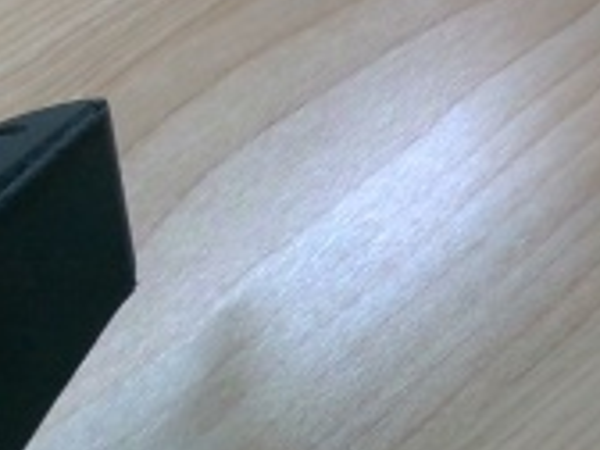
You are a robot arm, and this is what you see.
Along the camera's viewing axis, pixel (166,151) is 15 centimeters out.
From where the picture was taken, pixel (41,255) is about 8 centimeters away.
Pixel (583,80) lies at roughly 14 centimeters from the camera.
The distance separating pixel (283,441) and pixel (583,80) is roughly 8 centimeters.
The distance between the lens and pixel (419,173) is 14 centimeters.
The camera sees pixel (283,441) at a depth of 13 centimeters.
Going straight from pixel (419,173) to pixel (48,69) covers 7 centimeters.
